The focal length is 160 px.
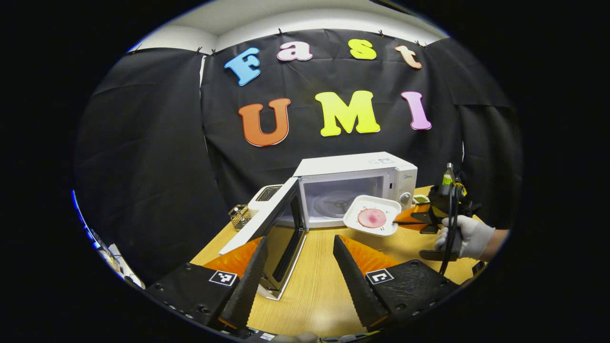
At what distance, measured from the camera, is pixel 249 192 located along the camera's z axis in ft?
2.924

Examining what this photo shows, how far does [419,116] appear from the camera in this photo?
26.97 inches

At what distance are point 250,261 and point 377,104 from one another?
3.146 ft

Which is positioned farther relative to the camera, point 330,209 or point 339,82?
point 339,82

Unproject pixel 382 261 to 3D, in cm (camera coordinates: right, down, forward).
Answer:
(5.8, 7.4, 8.5)

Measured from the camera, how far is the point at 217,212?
81.7cm

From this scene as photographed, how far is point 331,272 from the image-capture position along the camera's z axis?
1.069ft

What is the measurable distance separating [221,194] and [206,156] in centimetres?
28.5

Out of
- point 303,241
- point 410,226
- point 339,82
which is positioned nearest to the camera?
point 410,226

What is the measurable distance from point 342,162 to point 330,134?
0.331m

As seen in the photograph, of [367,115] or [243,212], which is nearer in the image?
[243,212]

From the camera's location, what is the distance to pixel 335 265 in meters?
0.350

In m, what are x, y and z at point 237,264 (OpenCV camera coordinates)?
(-0.050, 0.077, 0.087)

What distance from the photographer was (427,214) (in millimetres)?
223

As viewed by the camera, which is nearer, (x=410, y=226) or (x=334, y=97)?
(x=410, y=226)

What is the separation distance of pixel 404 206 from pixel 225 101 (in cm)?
106.2

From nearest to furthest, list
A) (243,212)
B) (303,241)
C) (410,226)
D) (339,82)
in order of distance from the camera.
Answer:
(410,226), (303,241), (243,212), (339,82)

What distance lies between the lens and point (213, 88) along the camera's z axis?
684mm

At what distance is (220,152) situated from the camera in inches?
31.12

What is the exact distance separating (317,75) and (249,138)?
57.8 centimetres

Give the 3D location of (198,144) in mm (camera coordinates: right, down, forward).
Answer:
(-605, -193, 702)

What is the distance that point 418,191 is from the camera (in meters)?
0.679

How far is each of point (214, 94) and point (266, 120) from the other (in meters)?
0.416
